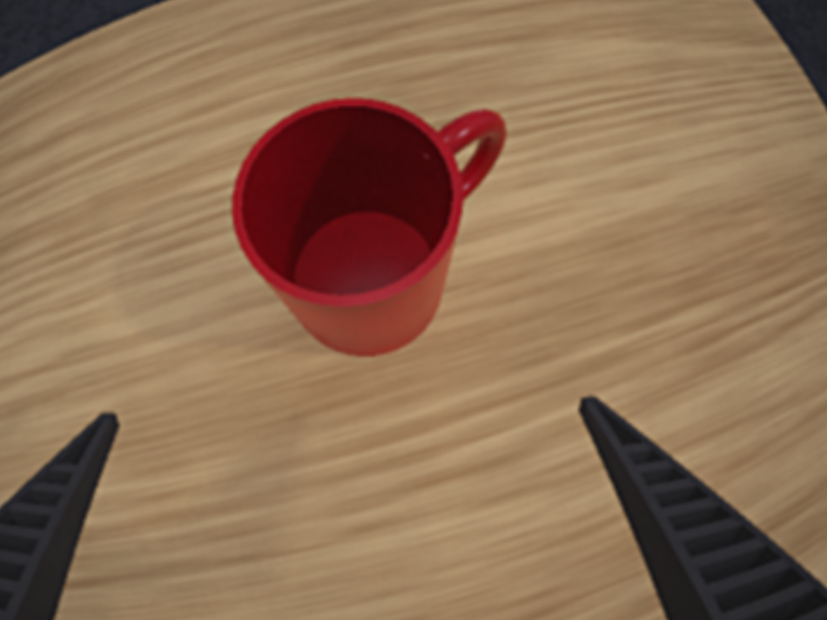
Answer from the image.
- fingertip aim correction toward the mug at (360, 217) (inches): 0.3 right / 0.0 up
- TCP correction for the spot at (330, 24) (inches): 0.2 left / 3.3 up
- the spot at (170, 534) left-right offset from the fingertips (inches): 3.0 left
